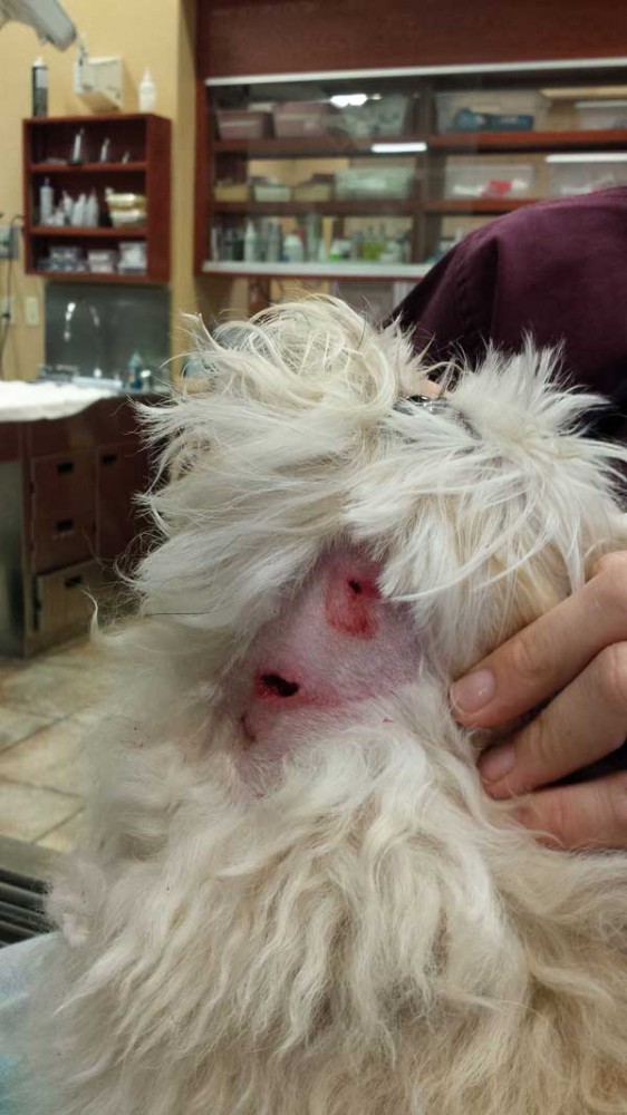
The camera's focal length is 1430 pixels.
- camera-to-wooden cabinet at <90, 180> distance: 4.93 meters
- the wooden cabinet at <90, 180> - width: 0.49 meters
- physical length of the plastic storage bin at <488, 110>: 0.33 meters
